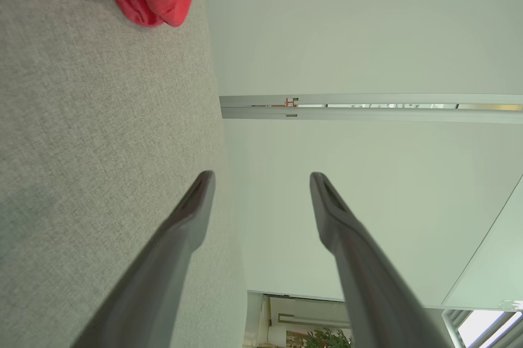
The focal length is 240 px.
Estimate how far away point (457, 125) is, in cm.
64.4
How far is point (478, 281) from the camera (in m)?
0.94
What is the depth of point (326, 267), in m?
1.02
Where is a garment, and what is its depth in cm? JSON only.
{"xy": [146, 12], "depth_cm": 16.4}
